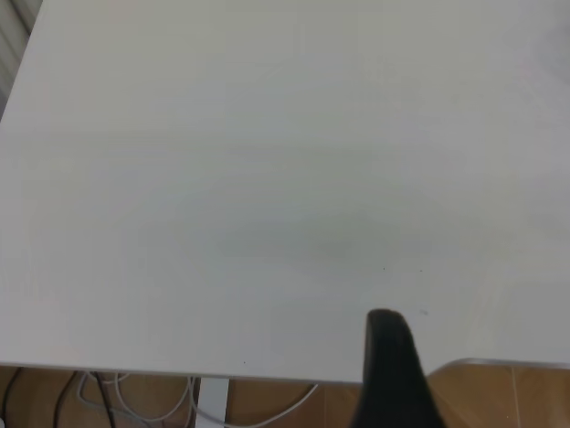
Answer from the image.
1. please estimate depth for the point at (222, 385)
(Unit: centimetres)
Roughly 118.8 centimetres
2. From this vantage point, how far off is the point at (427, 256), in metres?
Roughly 0.454 metres
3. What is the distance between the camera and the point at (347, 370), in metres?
Roughly 0.097 metres
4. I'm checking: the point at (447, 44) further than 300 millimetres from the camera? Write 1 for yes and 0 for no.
1
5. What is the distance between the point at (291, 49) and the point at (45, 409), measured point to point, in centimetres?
Roughly 105.8 centimetres
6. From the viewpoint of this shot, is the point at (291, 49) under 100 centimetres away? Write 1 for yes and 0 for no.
1
